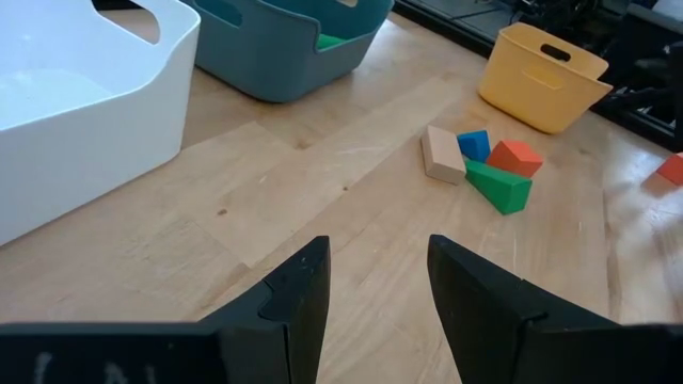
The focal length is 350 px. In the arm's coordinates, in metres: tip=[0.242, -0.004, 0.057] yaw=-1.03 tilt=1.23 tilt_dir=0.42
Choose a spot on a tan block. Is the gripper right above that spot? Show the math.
Tan block: at (444, 164)
Spot straight below the gripper: (316, 347)
Gap right in the picture: about 0.089 m
Gap up in the picture: about 0.153 m
Picture right, in the arm's axes = (cos(yaw), sin(yaw)) = (cos(-1.03), sin(-1.03)) = (0.515, -0.857)
Picture up, in the arm's axes = (-sin(yaw), cos(yaw)) = (0.857, 0.515)
Move = gap right * picture right + gap up * picture up = 0.089 * (0.515, -0.857) + 0.153 * (0.857, 0.515) = (0.177, 0.003) m
Target = tip + move = (0.242, -0.004) + (0.177, 0.003) = (0.419, -0.001) m
Distance to move = sqrt(0.177^2 + 0.003^2) = 0.177 m
Lined up (within 0.02 m)? 0.177 >= 0.02, so no
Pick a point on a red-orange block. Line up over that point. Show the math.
Red-orange block: at (513, 158)
Spot straight below the gripper: (316, 347)
Gap right in the picture: about 0.152 m
Gap up in the picture: about 0.171 m
Picture right, in the arm's axes = (cos(yaw), sin(yaw)) = (cos(-1.03), sin(-1.03)) = (0.515, -0.857)
Picture up, in the arm's axes = (-sin(yaw), cos(yaw)) = (0.857, 0.515)
Move = gap right * picture right + gap up * picture up = 0.152 * (0.515, -0.857) + 0.171 * (0.857, 0.515) = (0.225, -0.042) m
Target = tip + move = (0.242, -0.004) + (0.225, -0.042) = (0.467, -0.046) m
Distance to move = sqrt(0.225^2 + (-0.042)^2) = 0.229 m
Lined up before moving (within 0.02 m)? 0.229 >= 0.02, so no
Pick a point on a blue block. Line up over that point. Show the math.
Blue block: at (475, 148)
Spot straight below the gripper: (316, 347)
Gap right in the picture: about 0.133 m
Gap up in the picture: about 0.198 m
Picture right, in the arm's axes = (cos(yaw), sin(yaw)) = (cos(-1.03), sin(-1.03)) = (0.515, -0.857)
Picture up, in the arm's axes = (-sin(yaw), cos(yaw)) = (0.857, 0.515)
Move = gap right * picture right + gap up * picture up = 0.133 * (0.515, -0.857) + 0.198 * (0.857, 0.515) = (0.238, -0.012) m
Target = tip + move = (0.242, -0.004) + (0.238, -0.012) = (0.480, -0.016) m
Distance to move = sqrt(0.238^2 + (-0.012)^2) = 0.238 m
Lined up before moving (within 0.02 m)? 0.238 >= 0.02, so no
